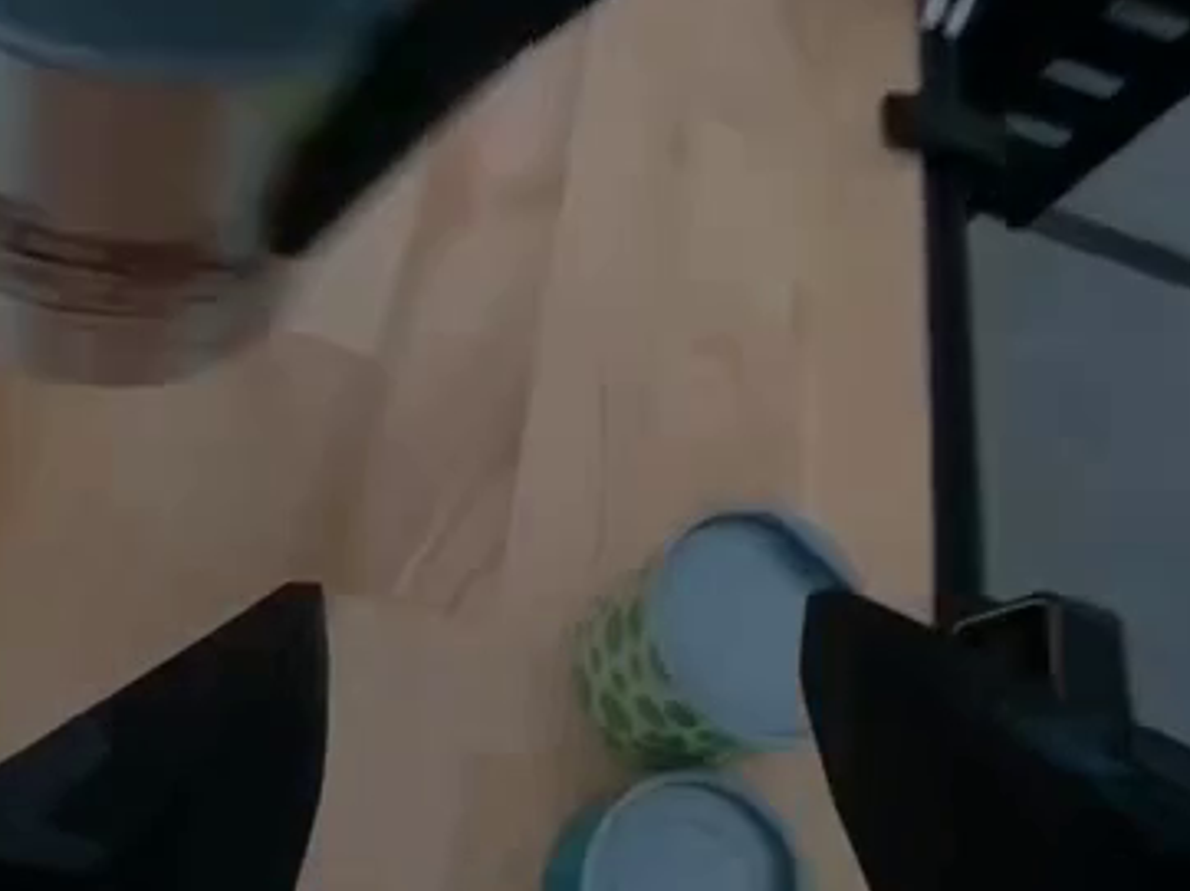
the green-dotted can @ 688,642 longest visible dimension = 3.1 inches
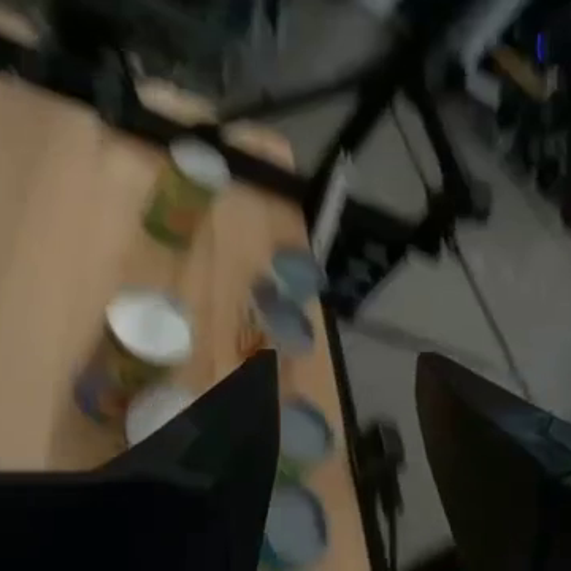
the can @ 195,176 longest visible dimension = 4.6 inches
